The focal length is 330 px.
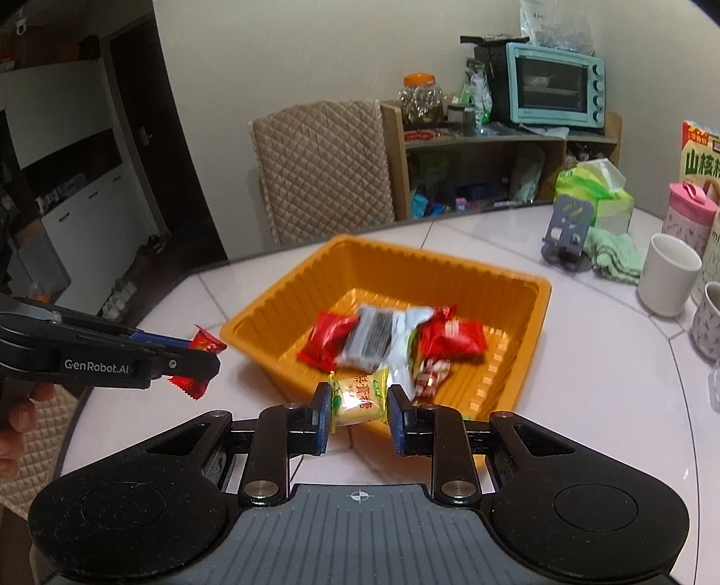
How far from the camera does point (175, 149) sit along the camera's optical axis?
2.323 meters

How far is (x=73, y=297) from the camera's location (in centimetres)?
159.1

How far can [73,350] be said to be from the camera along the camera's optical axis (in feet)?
0.334

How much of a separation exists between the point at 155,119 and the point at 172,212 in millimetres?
917

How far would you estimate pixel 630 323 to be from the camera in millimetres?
320

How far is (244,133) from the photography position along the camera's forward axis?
1126 mm

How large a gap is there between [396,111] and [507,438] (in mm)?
940

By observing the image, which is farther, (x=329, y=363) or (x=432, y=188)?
(x=432, y=188)

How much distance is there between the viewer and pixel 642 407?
23.8 cm

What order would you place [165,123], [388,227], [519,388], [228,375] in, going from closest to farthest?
[519,388]
[228,375]
[388,227]
[165,123]

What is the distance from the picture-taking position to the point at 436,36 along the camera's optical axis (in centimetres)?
94.5

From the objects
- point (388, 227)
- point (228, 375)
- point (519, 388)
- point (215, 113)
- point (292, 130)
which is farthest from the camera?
point (215, 113)

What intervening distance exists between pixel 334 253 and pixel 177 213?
9.639 feet

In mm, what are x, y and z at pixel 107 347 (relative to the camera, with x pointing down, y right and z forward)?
(16, -114, 120)

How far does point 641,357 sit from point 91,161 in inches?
123.58

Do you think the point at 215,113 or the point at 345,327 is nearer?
the point at 345,327

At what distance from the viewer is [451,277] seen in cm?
36.0

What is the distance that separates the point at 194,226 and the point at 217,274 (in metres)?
2.677

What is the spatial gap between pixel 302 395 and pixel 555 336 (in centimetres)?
28.3

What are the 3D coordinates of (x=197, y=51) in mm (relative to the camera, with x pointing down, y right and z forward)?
(-984, -615, 872)

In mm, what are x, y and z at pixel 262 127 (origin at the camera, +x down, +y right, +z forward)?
(-594, -315, 940)

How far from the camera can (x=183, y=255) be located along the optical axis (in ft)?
7.773
